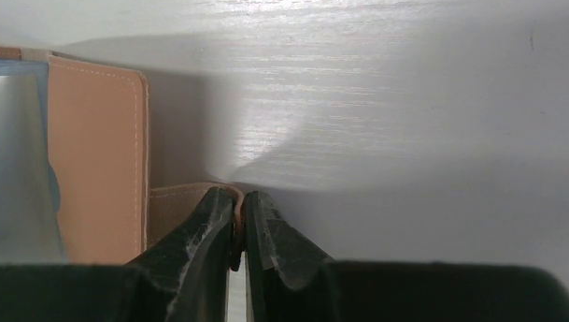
### Is the camera closer to the spot at (38, 116) than to the spot at (470, 314)? Reply YES or NO.
NO

### Compute the depth of the spot at (238, 90) in camera coordinates. Tell me briefly.
About 14.3cm.

### how far is the spot at (238, 90) from the spot at (470, 314) in real life
Tell me briefly.
~12.0cm

### More than 23cm between the camera and the spot at (157, 221)? Reply YES or NO.
NO

